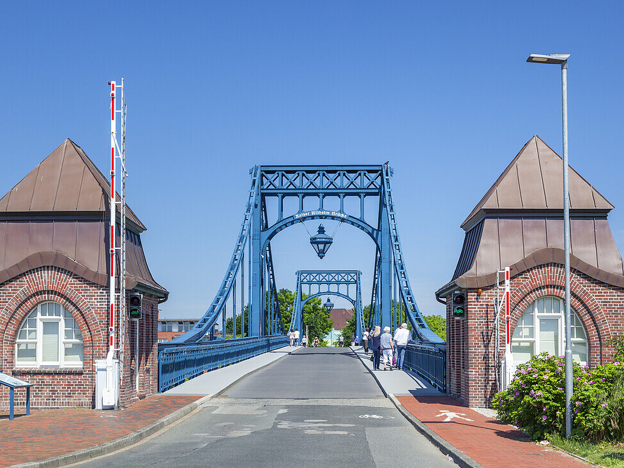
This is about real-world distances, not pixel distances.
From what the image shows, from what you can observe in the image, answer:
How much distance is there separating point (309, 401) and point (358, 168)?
2563 centimetres

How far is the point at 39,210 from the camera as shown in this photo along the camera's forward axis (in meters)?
16.2

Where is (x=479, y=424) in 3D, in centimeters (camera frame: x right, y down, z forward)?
(277, 315, 1294)

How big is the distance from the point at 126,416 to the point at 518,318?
7.78 metres

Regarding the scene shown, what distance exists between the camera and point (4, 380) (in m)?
13.8

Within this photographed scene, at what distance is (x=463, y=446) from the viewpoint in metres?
10.7

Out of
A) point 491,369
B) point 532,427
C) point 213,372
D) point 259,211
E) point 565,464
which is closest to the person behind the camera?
point 565,464

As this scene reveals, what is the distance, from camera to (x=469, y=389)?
15397 mm

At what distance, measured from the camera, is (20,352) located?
1589 cm

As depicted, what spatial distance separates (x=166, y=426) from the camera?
44.2 feet

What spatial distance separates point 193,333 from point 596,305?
47.2ft

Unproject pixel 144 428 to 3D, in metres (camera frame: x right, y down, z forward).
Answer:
(-2.64, 3.08, 12.33)

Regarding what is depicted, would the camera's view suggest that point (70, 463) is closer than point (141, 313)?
Yes

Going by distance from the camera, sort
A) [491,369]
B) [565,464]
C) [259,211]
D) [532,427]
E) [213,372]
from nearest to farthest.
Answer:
[565,464], [532,427], [491,369], [213,372], [259,211]

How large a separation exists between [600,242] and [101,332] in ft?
33.9

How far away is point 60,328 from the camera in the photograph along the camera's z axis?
15765 mm

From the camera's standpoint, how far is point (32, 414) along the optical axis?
14552 millimetres

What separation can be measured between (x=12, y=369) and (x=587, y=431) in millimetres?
10870

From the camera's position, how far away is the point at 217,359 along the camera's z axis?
1122 inches

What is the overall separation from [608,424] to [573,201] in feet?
23.0

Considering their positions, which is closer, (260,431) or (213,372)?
(260,431)

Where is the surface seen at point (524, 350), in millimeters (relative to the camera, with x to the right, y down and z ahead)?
(4251, 2331, 15758)

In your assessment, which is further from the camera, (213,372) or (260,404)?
(213,372)
